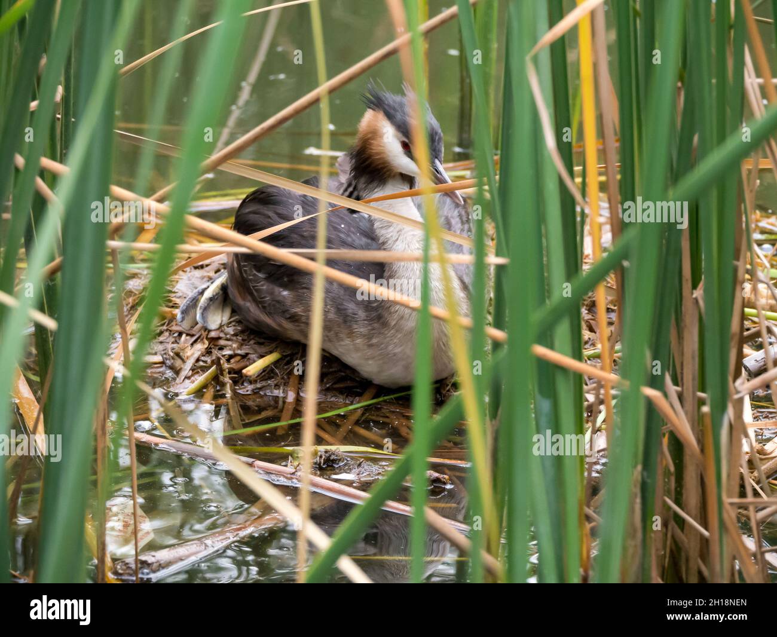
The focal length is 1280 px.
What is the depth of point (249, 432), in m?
1.26
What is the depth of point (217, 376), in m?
1.37
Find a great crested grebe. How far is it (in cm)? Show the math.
Position in the image: (352, 230)
Edges: (280, 338), (441, 132)
Size in pixels = √((441 - 280)² + (338 - 132)²) = 261 px
Physical size ≈ 28.0 cm
Depth = focal length · physical size / size in pixels = 1280 · 28.0 / 261 = 137.3 cm
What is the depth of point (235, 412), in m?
1.31
